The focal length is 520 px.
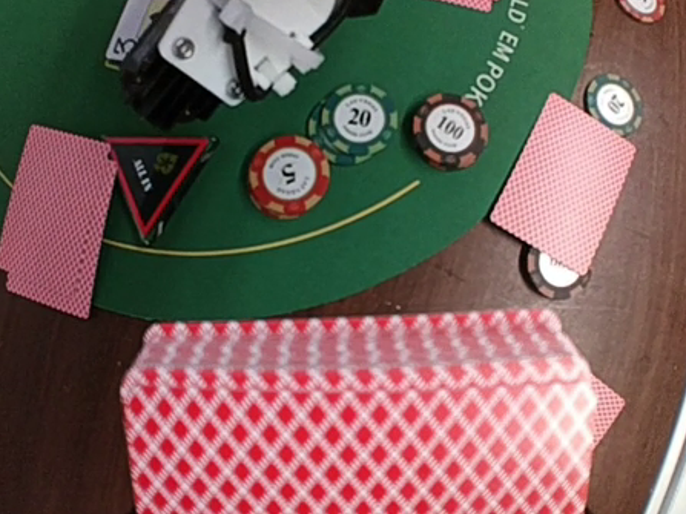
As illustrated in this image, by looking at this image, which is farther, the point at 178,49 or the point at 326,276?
the point at 326,276

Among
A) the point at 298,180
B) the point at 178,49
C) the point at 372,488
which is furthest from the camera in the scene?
the point at 298,180

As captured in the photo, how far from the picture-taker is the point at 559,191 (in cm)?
26.6

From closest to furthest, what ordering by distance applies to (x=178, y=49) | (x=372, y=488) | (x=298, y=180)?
(x=372, y=488) → (x=178, y=49) → (x=298, y=180)

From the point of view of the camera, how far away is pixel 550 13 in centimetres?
27.5

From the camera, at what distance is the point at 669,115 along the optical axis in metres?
0.274

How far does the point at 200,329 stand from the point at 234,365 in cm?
1.2

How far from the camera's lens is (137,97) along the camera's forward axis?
0.154 metres

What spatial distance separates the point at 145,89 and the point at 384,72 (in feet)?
0.506

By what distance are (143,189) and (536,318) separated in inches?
9.13

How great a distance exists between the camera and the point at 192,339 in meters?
0.069

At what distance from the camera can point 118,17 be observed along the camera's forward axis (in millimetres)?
274

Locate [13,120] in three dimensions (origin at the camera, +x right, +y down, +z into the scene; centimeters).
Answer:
(-20.7, -8.3, 27.0)

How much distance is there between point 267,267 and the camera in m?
0.266

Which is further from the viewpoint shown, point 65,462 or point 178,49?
point 65,462

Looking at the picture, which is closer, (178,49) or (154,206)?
(178,49)

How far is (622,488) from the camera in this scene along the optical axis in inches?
10.23

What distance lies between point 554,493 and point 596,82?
27.9 centimetres

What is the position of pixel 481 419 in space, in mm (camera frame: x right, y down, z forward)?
(17, 21, 61)

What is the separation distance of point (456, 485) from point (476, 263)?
21.6cm

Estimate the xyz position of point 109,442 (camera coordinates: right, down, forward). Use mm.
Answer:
(-132, 106, 262)

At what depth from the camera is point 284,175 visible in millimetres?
255

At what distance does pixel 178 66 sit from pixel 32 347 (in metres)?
0.206
